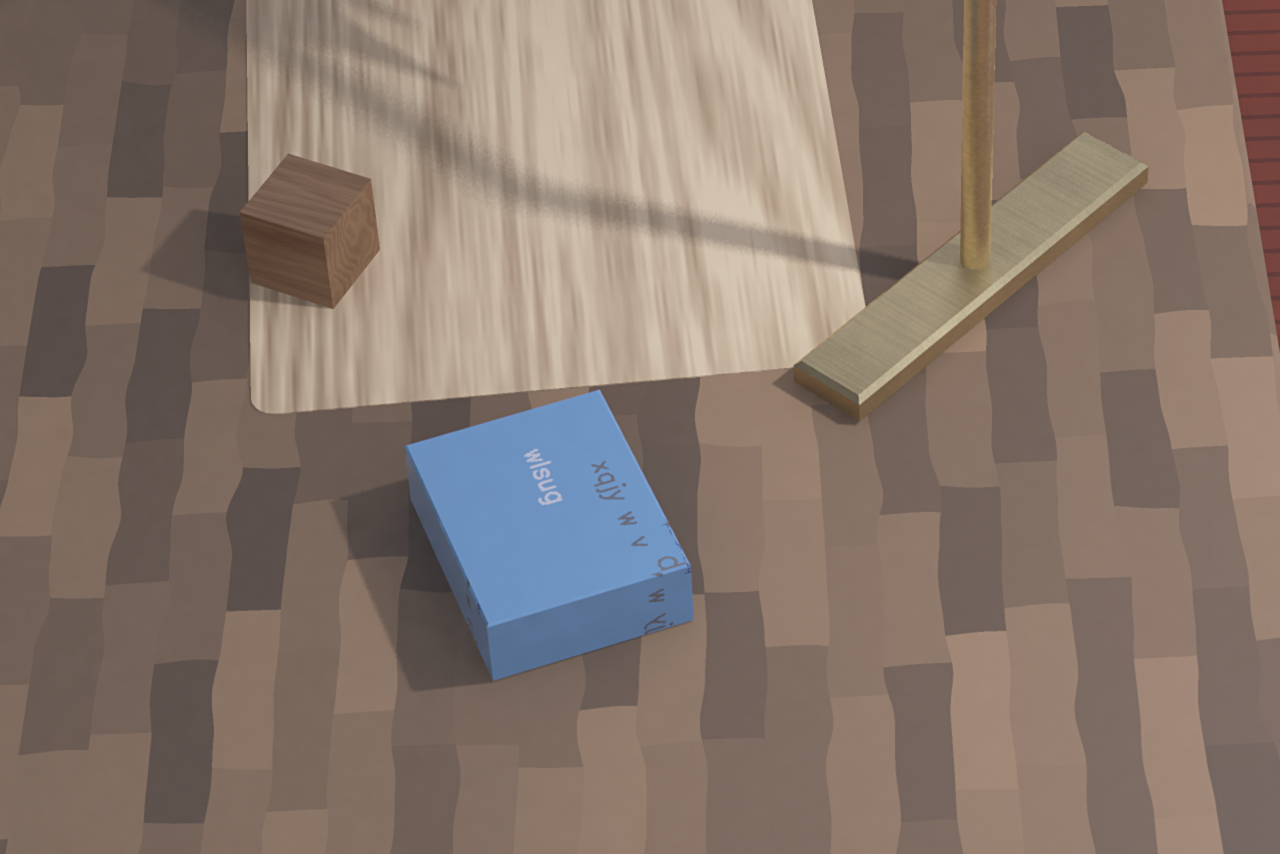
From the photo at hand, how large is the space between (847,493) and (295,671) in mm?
196

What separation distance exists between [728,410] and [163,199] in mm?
238

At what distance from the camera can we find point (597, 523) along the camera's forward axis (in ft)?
4.158

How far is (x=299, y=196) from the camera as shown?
137.6cm

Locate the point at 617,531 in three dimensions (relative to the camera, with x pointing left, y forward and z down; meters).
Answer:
(0.007, 1.264, 0.034)

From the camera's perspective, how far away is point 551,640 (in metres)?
1.254

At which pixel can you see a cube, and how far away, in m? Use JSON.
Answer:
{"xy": [310, 230], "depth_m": 1.363}

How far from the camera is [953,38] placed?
4.839 ft

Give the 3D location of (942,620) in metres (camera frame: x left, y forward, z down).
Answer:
(-0.099, 1.267, 0.063)

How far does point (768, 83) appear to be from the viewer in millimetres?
1461

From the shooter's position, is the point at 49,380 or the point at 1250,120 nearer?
the point at 49,380

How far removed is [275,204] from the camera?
1374 mm

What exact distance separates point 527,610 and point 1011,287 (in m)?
0.235

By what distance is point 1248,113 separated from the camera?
2.503m

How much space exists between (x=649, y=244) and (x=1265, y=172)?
113.6 centimetres

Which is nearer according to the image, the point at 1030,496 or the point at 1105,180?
the point at 1030,496

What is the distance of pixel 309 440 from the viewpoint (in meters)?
1.339

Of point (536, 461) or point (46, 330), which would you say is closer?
point (536, 461)
